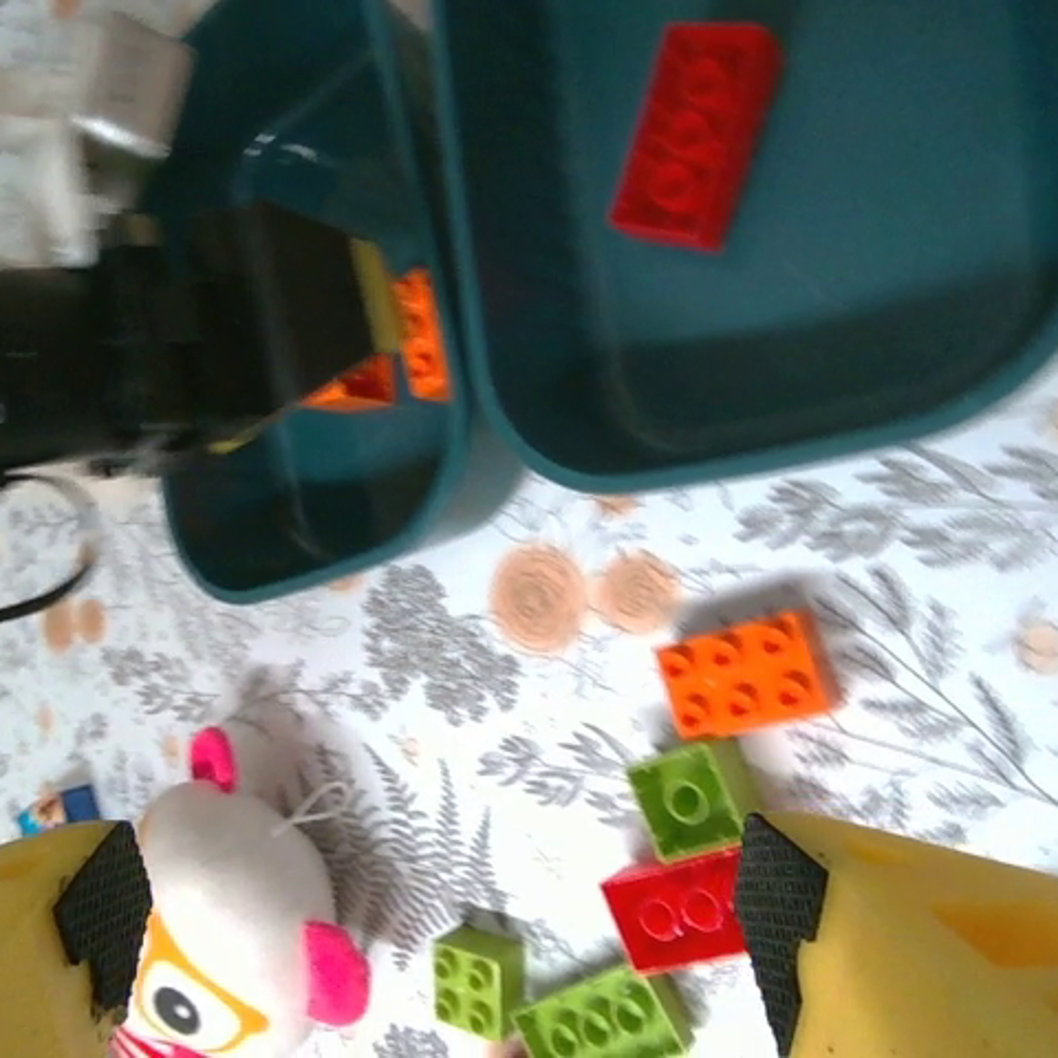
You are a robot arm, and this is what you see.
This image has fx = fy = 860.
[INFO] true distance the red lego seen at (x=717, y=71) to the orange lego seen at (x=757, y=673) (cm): 19
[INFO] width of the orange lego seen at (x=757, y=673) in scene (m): 0.03
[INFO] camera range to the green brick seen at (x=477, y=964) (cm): 33
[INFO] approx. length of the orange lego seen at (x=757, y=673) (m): 0.05
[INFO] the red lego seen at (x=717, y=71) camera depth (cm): 26
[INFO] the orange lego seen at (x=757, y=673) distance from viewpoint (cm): 26
